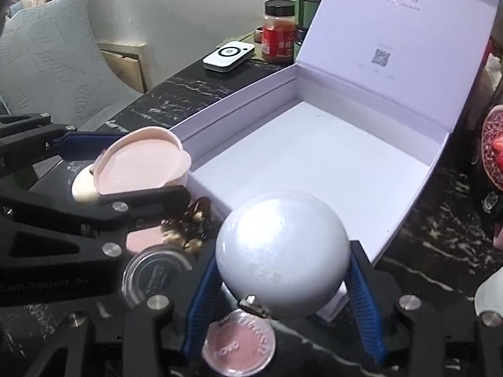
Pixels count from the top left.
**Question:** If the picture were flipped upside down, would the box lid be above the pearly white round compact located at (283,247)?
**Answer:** No.

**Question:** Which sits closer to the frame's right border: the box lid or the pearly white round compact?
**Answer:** The box lid.

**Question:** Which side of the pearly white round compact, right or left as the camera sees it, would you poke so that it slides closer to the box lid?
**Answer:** Left.

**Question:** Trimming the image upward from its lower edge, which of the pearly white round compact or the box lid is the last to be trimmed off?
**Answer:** The box lid.

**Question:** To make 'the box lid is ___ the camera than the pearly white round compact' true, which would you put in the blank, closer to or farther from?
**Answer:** Farther from.

